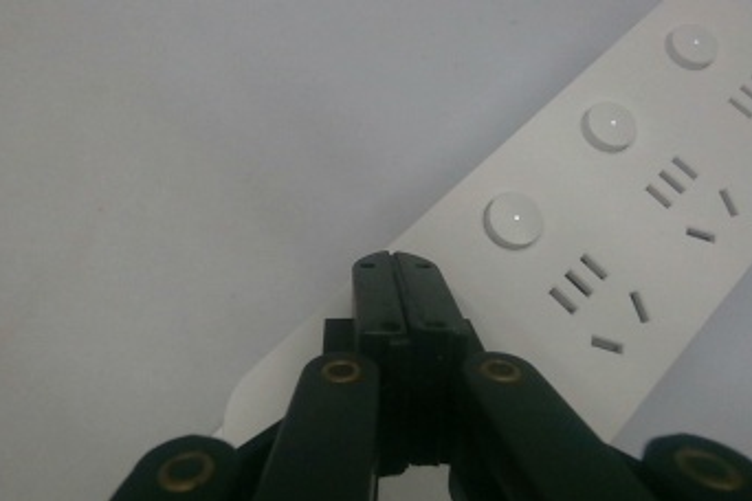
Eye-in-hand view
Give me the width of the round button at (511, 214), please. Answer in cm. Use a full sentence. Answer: The real width of the round button at (511, 214) is roughly 1.4 centimetres.
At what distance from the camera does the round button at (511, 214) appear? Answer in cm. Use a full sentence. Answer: Relative to the camera, the round button at (511, 214) sits at a depth of 11.8 centimetres.
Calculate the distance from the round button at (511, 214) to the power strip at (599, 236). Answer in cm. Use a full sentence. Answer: The segment joining the round button at (511, 214) and the power strip at (599, 236) has a length of 2.3 centimetres.
